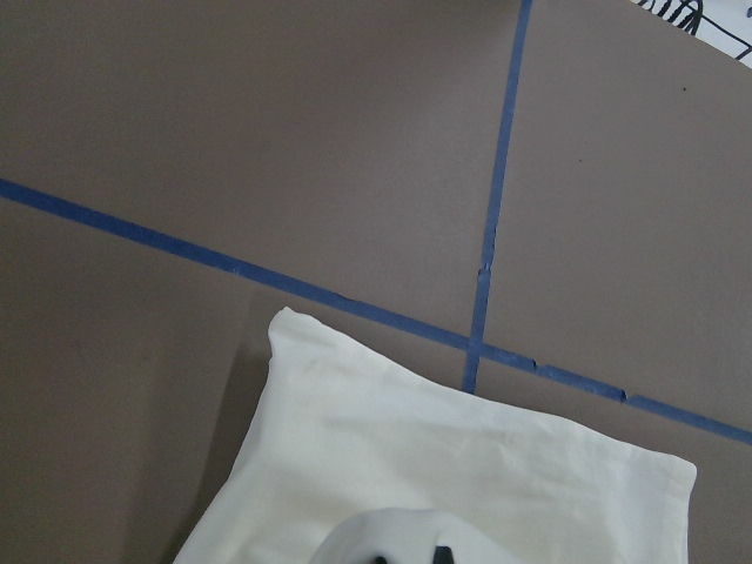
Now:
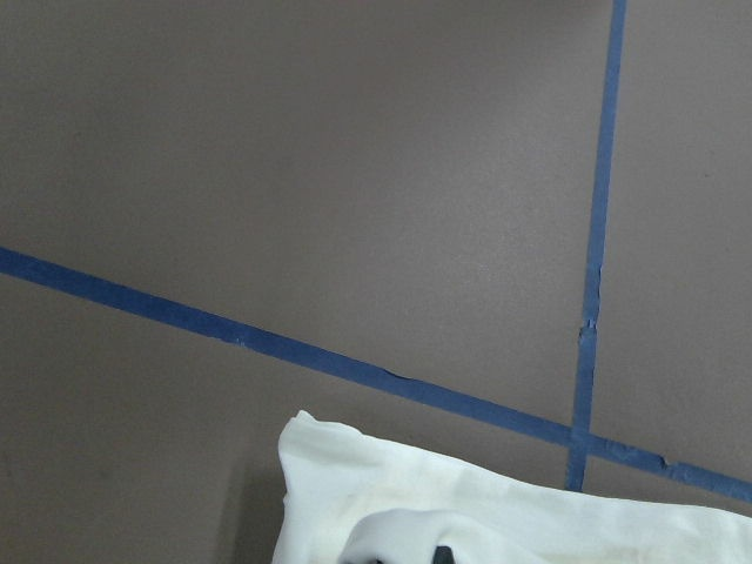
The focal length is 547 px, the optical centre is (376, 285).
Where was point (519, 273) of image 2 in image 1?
[436, 229]
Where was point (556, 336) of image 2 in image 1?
[461, 275]
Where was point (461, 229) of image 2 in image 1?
[394, 196]
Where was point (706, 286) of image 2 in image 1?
[575, 242]
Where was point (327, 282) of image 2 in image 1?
[296, 231]
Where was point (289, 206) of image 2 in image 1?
[268, 176]
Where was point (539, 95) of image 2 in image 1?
[456, 97]
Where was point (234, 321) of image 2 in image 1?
[230, 257]
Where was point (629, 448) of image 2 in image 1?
[510, 353]
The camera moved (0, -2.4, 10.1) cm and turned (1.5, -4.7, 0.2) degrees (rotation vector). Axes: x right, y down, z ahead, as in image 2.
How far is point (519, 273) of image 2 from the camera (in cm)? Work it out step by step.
Match in image 1: (436, 229)
Lens distortion: small
Without the rotation = (436, 229) rotated by (-1.5, 4.7, -0.2) degrees = (482, 243)
Parallax in x = 482 − 519 = -37 px
Pixels from centre = 482 − 376 = 106 px
Depth = (focal length × move right − pixels from centre × move ahead) ÷ parallax = (547 × 0 − 106 × 10.1) ÷ (-37) = (0 − 1070.6) ÷ (-37) = -1070.6 ÷ (-37) = 28.9 cm
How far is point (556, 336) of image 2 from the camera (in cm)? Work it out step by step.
Match in image 1: (461, 275)
Lens distortion: small
Without the rotation = (461, 275) rotated by (-1.5, 4.7, -0.2) degrees = (508, 289)
Parallax in x = 508 − 556 = -48 px
Pixels from centre = 508 − 376 = 132 px
Depth = (focal length × move right − pixels from centre × move ahead) ÷ parallax = (547 × 0 − 132 × 10.1) ÷ (-48) = (0 − 1333.2) ÷ (-48) = -1333.2 ÷ (-48) = 27.8 cm
